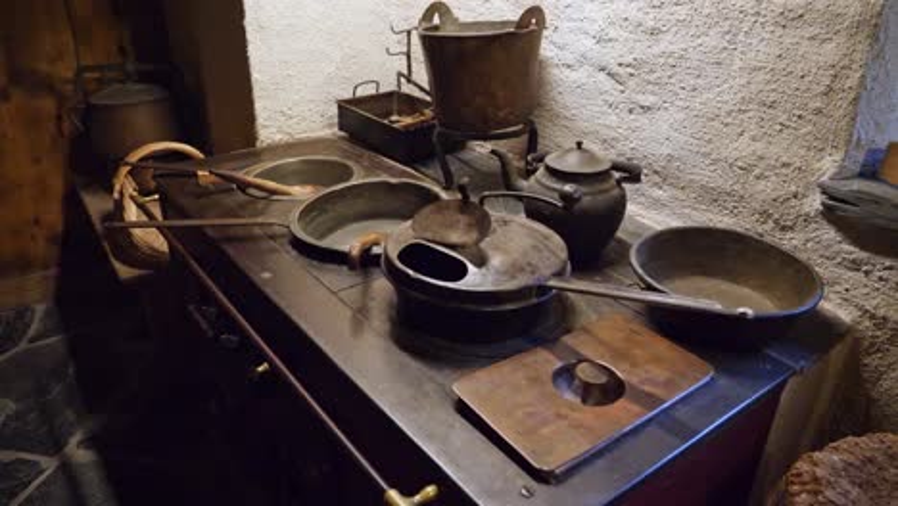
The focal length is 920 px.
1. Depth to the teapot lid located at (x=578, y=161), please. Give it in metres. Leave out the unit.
1.56
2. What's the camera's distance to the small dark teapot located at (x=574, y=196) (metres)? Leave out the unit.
1.49
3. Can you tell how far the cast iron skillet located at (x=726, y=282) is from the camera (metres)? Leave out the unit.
1.53
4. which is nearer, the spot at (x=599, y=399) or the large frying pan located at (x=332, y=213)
spot at (x=599, y=399)
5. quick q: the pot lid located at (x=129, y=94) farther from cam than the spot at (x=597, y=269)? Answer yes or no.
Yes
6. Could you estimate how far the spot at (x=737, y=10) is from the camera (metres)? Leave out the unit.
1.57
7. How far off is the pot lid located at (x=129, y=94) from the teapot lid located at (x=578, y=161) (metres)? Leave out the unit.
1.56
